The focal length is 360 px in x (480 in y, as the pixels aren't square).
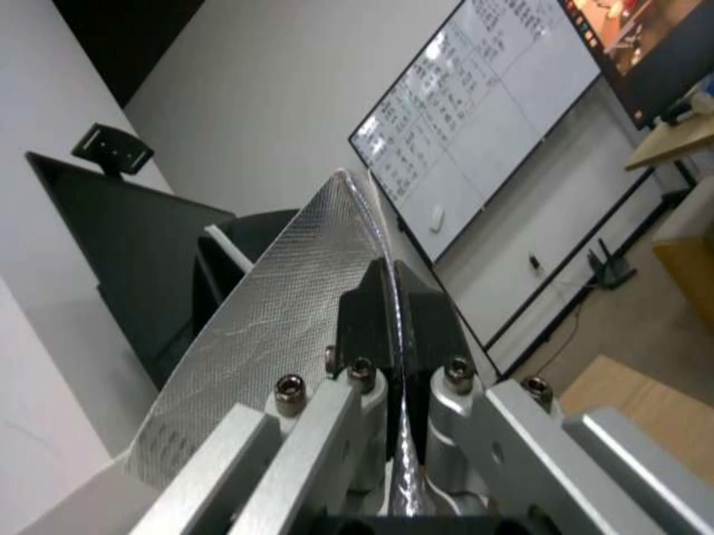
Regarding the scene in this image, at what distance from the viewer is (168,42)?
275.7cm

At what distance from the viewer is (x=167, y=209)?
1.14 m

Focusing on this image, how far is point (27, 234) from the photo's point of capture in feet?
3.01

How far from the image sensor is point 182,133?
2.78 meters

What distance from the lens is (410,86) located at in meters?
2.45

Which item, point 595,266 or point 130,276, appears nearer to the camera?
point 130,276

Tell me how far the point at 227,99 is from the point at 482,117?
1855 millimetres

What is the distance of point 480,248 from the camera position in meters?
2.80

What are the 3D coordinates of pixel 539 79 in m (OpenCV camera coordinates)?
(1.179, -0.942, 2.367)

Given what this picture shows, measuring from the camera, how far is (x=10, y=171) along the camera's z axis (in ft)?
3.23

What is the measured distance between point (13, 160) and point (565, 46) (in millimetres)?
2809

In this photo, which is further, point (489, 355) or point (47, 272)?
point (489, 355)

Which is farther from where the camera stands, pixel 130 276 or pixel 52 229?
pixel 52 229

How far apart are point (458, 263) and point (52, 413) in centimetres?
250.7

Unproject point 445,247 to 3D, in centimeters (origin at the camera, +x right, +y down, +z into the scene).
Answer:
(58.5, -12.1, 247.3)

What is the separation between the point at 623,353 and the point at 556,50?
147.8 centimetres

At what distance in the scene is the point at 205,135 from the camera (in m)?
2.76
